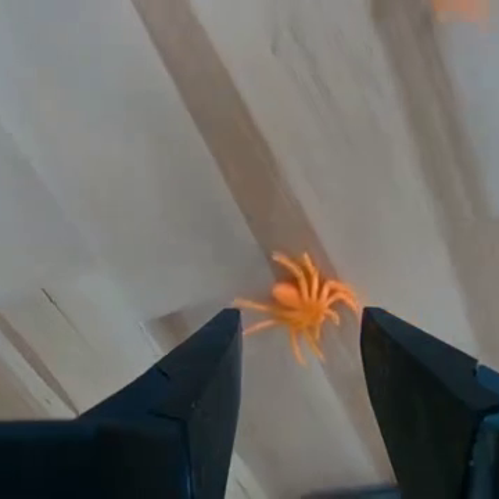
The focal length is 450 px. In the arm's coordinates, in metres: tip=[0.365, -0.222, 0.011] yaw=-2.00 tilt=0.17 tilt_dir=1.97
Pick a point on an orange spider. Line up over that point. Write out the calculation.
Orange spider: pixel (301, 311)
Spot straight below the gripper: (310, 292)
Gap right in the picture: about -0.002 m
Gap up in the picture: about -0.008 m
Picture right, in the arm's axes = (cos(yaw), sin(yaw)) = (cos(-2.00), sin(-2.00)) = (-0.416, -0.909)
Picture up, in the arm's axes = (-sin(yaw), cos(yaw)) = (0.909, -0.416)
Move = gap right * picture right + gap up * picture up = -0.002 * (-0.416, -0.909) + (-0.008) * (0.909, -0.416) = (-0.006, 0.005) m
New position = tip + move = (0.365, -0.222) + (-0.006, 0.005) = (0.359, -0.217) m
Distance to move = sqrt((-0.006)^2 + 0.005^2) = 0.008 m
Already lined up (within 0.02 m)? 0.008 < 0.02, so yes
